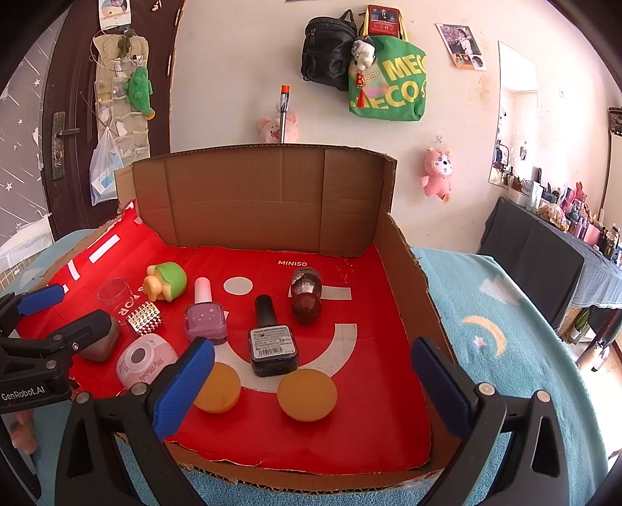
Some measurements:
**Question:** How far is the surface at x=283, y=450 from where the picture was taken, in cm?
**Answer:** About 11.1 centimetres

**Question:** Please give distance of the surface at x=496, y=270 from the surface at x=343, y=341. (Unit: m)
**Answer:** About 0.310 metres

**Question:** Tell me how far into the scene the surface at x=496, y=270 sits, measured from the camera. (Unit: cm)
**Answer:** About 30.9 centimetres

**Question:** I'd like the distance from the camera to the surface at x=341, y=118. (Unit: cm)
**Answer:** About 91.0 centimetres

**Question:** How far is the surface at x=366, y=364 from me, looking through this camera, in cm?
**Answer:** About 17.0 centimetres

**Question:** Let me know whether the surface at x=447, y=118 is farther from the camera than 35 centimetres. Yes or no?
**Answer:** Yes

